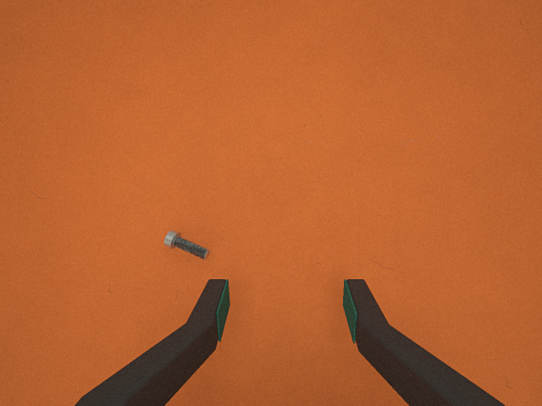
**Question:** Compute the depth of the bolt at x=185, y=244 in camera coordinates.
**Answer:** 171 millimetres.

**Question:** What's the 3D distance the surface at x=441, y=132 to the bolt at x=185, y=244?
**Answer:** 152 millimetres.

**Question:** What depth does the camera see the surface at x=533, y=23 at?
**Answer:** 194 millimetres.

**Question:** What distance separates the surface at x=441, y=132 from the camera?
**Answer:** 182 millimetres.

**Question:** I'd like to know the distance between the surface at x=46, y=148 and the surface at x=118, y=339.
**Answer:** 124 millimetres.

